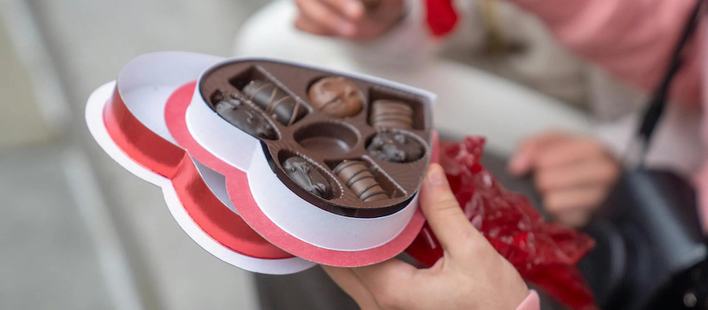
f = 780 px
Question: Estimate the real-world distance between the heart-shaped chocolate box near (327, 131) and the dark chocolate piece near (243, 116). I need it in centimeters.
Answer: 6.2

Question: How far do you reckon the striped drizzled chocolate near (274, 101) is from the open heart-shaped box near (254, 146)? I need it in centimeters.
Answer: 4.4

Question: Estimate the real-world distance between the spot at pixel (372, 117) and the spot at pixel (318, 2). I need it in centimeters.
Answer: 14.0

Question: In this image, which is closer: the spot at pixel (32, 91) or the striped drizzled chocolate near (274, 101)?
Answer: striped drizzled chocolate near (274, 101)

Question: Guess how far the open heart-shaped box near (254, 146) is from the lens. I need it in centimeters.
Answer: 42.5

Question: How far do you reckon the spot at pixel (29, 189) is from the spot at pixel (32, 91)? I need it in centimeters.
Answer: 9.2

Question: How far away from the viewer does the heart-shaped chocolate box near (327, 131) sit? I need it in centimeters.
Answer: 47.7

